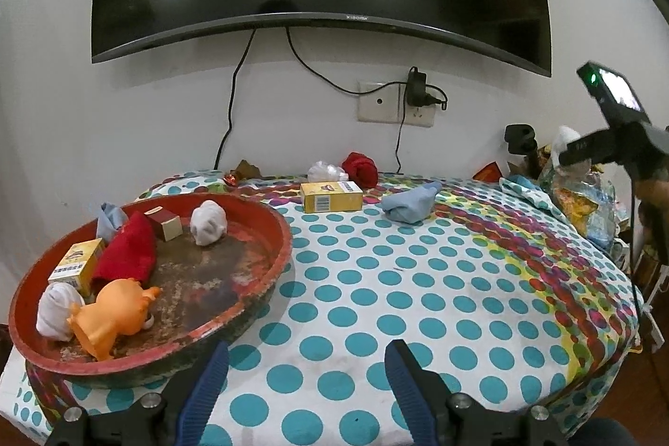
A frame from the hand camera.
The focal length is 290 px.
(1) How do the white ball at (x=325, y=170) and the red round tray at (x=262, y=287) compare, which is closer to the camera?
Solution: the red round tray
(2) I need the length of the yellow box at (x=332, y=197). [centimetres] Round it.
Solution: around 9cm
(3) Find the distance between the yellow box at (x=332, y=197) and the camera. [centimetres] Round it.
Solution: around 40cm
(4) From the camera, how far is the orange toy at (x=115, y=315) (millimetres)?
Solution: around 184mm
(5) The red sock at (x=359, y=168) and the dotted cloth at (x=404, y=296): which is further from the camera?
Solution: the red sock
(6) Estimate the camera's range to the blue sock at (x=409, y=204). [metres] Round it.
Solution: around 0.36m
